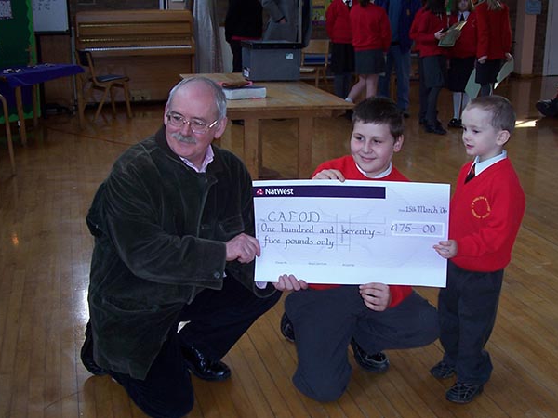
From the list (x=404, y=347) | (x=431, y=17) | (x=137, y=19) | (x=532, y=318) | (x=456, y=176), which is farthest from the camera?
(x=137, y=19)

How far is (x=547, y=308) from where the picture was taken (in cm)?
324

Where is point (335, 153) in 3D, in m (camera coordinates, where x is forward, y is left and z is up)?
(6.39, -0.50, 0.50)

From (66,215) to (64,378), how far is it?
2110 mm

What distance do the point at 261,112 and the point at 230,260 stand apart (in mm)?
2163

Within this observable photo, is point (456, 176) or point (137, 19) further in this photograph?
point (137, 19)

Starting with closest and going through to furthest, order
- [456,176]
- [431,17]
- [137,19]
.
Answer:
1. [456,176]
2. [431,17]
3. [137,19]

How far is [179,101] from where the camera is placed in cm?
222

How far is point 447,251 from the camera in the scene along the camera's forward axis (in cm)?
226

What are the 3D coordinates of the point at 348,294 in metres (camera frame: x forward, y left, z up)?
(2.57, -0.25, -0.31)

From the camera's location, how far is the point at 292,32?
6022 mm

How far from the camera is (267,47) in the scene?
518 centimetres

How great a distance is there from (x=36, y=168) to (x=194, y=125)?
13.2 ft

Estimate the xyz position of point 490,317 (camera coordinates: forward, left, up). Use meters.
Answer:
(2.42, -0.73, -0.37)

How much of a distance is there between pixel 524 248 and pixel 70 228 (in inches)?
106

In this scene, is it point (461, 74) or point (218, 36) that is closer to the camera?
point (461, 74)

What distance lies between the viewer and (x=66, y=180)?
5507mm

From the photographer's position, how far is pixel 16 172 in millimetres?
5737

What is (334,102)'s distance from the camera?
4.52m

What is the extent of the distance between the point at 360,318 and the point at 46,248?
2158 mm

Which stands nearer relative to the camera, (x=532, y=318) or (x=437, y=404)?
(x=437, y=404)

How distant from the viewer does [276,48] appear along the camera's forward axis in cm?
521

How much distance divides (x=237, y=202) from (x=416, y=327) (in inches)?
31.1
